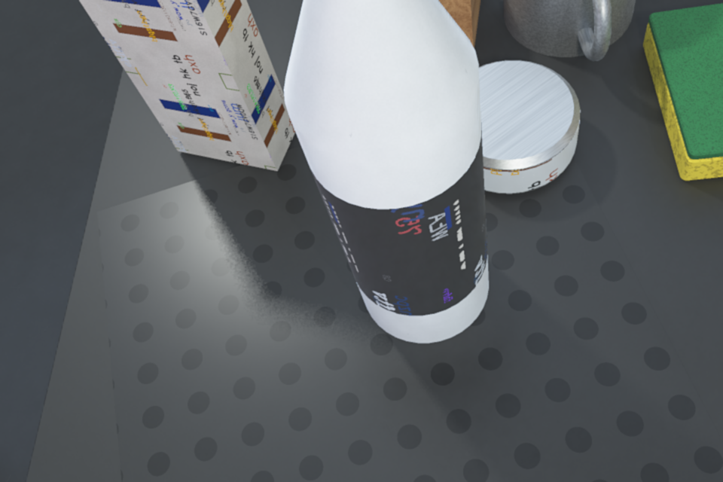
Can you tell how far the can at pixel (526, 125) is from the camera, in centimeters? 44.6 cm
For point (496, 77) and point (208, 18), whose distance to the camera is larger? point (496, 77)
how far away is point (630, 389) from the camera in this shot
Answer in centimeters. 39.5 cm
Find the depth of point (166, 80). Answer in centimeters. 44.9 cm
